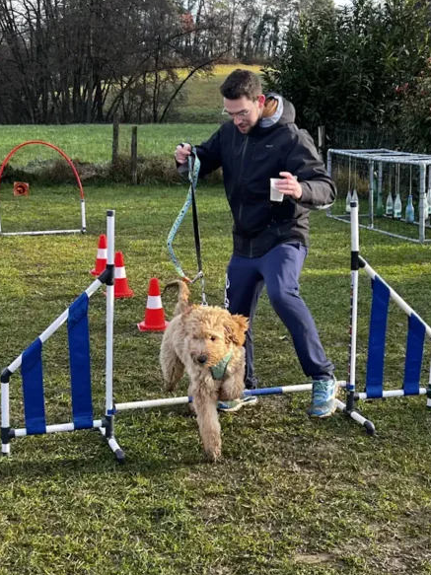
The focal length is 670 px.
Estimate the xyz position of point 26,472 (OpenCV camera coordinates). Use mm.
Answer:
(-1051, 1029, 3704)

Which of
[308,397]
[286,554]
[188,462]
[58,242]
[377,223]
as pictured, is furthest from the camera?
[377,223]

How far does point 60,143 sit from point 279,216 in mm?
21559

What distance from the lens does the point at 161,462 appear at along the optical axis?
152 inches

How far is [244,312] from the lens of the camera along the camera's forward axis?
4.50m

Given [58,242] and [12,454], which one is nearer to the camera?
[12,454]

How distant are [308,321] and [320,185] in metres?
0.84

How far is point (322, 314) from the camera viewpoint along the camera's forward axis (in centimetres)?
676

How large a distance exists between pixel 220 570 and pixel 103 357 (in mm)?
2954

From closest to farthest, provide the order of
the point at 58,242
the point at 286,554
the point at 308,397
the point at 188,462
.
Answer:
the point at 286,554, the point at 188,462, the point at 308,397, the point at 58,242

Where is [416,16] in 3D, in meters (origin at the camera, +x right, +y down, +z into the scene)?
(4.86, -6.55, 16.14)

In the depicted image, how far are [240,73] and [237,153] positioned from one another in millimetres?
510

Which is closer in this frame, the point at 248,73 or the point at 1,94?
the point at 248,73

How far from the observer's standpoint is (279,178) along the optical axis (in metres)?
4.13

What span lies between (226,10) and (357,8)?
31.8 meters

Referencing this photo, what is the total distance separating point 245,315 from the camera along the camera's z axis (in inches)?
178

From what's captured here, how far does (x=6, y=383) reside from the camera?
3760 millimetres

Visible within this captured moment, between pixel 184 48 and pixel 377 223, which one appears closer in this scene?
pixel 377 223

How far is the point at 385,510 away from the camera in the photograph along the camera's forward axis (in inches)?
132

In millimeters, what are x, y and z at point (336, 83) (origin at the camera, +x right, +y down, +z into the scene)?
(2968, -4994, 16340)

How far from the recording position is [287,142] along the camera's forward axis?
409 cm

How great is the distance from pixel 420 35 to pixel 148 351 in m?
13.8

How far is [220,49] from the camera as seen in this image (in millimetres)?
44464
